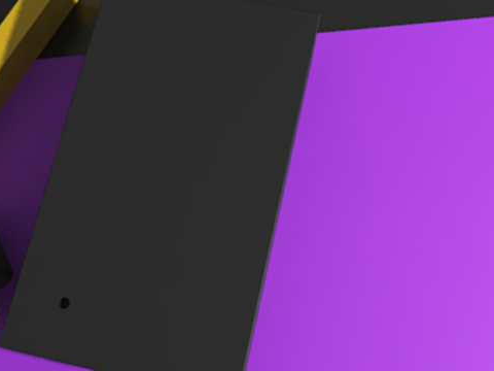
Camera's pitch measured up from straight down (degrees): 14
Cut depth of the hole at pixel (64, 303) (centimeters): 0.6
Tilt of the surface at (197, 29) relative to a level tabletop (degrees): 0
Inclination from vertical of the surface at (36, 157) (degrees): 90
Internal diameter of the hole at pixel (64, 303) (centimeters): 0.5
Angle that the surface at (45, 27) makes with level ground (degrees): 90
